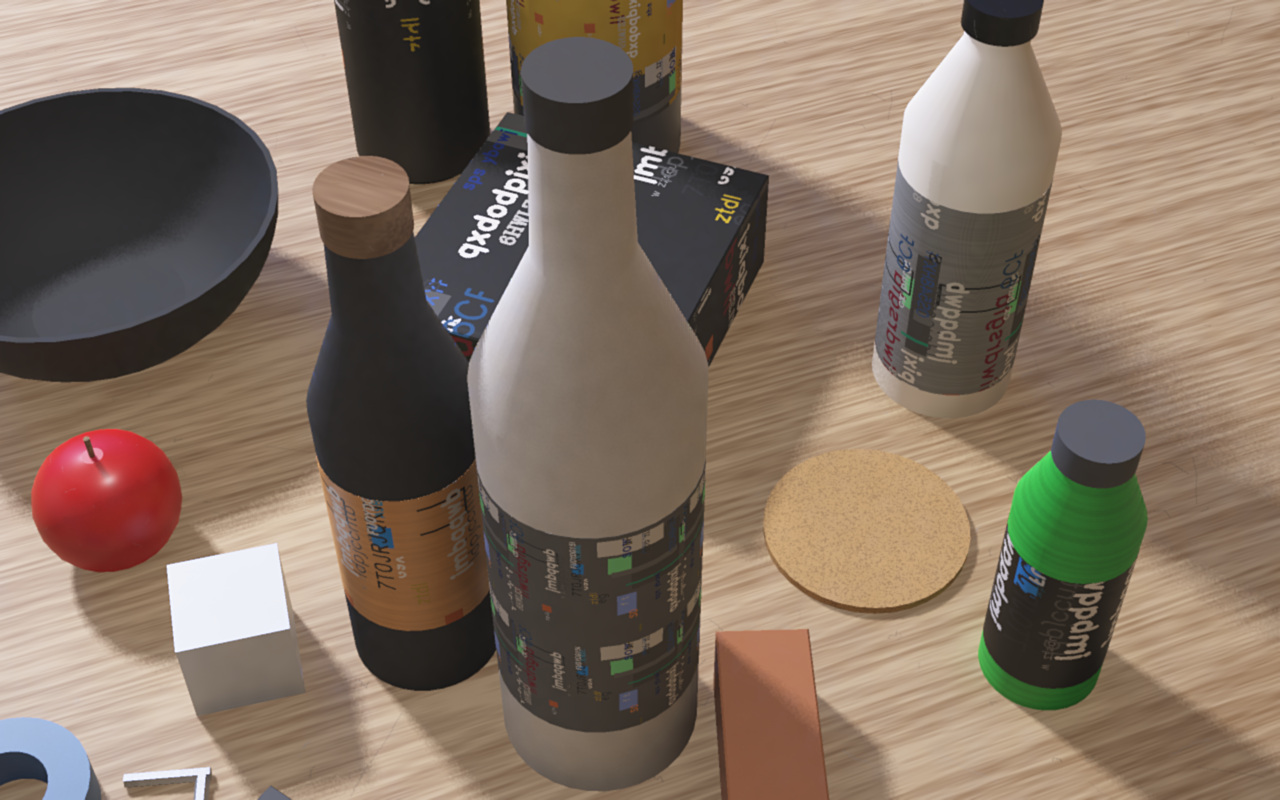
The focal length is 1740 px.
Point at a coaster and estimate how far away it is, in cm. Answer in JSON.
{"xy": [866, 531], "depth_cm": 73.9}
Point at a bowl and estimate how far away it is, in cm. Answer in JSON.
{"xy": [125, 229], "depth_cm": 87.2}
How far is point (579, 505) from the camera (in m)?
0.537
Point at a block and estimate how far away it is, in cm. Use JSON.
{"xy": [235, 629], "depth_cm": 65.7}
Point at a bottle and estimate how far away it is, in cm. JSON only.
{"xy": [967, 217], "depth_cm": 70.5}
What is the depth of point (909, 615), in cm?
71.3
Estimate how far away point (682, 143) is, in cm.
93.0
